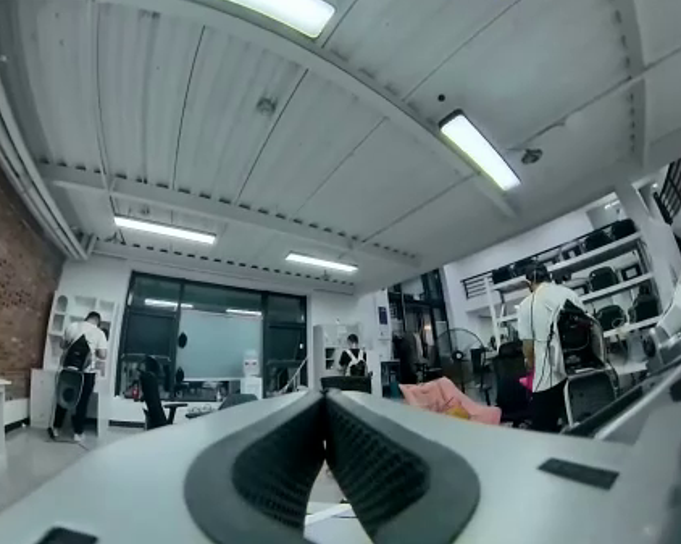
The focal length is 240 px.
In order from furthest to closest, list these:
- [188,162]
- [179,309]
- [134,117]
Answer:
[179,309], [188,162], [134,117]

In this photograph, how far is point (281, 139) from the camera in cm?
189.4

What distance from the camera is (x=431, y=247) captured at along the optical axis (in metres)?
4.085

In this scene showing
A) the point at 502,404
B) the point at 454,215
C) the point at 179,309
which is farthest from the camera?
the point at 179,309

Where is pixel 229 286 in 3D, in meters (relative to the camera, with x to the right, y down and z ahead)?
(-2.061, 0.273, 4.273)

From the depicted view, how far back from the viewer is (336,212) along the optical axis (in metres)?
2.981

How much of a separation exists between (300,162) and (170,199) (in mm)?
1457

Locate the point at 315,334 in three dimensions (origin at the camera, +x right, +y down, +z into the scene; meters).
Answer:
(-0.488, 1.258, 4.743)

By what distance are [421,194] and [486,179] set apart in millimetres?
723

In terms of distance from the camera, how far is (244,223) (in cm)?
267.5

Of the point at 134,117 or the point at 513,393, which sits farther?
the point at 513,393

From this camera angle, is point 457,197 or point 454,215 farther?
point 454,215

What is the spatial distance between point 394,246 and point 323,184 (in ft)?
6.189

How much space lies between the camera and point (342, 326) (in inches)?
190.50

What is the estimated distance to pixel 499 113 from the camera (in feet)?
5.528

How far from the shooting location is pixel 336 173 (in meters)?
2.344

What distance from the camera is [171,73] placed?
116.1cm

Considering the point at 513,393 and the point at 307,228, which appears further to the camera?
the point at 307,228

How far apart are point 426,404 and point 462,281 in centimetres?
514.1

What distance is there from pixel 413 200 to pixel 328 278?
2.754 metres

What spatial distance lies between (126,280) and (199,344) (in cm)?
162.3

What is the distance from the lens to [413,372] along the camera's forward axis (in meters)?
5.584

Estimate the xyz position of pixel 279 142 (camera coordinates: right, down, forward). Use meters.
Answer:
(-0.507, -1.119, 1.917)
